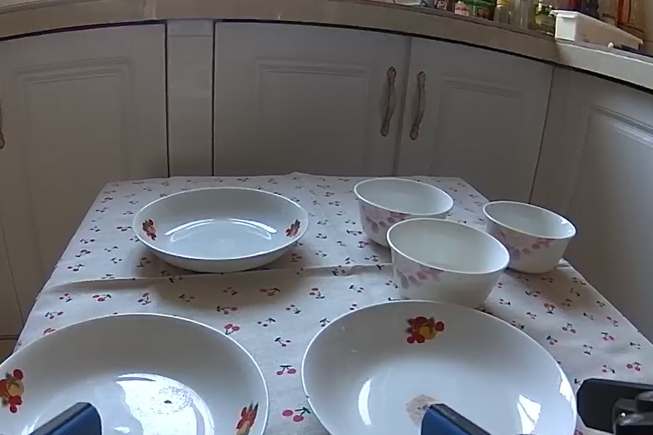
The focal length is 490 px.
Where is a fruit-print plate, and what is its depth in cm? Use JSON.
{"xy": [379, 365], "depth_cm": 33.7}
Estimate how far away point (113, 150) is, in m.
0.882
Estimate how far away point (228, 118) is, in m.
0.882
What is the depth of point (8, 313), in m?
1.027
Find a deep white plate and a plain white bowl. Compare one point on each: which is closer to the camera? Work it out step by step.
Deep white plate: pixel (221, 231), depth ≈ 53.5 cm
Plain white bowl: pixel (445, 245), depth ≈ 44.2 cm
Compare the depths: 44.2 < 53.5
Closer to the camera: plain white bowl
